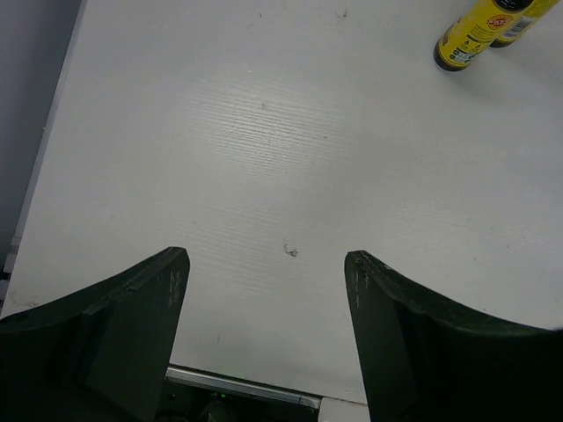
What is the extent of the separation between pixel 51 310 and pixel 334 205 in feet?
1.02

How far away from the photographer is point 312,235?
362mm

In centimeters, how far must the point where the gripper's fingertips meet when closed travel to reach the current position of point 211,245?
22.0

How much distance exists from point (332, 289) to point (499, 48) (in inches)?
12.89

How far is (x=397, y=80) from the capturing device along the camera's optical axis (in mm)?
377

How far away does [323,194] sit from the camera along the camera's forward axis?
366 mm

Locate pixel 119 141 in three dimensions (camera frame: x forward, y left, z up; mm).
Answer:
(366, 170, 80)

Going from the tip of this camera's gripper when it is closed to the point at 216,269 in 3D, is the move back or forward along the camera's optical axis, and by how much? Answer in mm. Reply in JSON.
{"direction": "forward", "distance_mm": 208}

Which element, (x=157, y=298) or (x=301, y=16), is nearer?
(x=157, y=298)

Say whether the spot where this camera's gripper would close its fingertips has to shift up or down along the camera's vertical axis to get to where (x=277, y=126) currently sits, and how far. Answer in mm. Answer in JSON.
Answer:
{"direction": "up", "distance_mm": 114}

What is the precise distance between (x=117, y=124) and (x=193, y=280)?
0.612 feet

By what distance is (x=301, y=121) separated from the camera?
371 millimetres

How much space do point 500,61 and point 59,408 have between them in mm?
478

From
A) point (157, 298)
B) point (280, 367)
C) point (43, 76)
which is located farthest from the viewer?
point (43, 76)

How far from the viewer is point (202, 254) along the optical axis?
0.36 m

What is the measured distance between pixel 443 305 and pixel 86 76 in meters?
0.42

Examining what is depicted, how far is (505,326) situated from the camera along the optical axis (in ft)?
0.22

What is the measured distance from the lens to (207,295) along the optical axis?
35.5 cm

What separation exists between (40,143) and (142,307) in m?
0.36

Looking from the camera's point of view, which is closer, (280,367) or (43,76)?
(280,367)

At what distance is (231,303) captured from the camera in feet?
1.17

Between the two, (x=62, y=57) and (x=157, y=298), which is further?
(x=62, y=57)

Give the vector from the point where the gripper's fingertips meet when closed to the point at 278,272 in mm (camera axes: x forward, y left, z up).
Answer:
(209, -6, -41)

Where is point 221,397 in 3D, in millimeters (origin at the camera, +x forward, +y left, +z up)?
(335, 55, -178)

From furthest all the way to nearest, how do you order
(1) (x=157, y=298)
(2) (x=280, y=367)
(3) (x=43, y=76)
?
(3) (x=43, y=76)
(2) (x=280, y=367)
(1) (x=157, y=298)

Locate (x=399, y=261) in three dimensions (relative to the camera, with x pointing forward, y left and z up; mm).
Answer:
(361, -129, -47)

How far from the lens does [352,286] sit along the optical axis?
13.9 centimetres
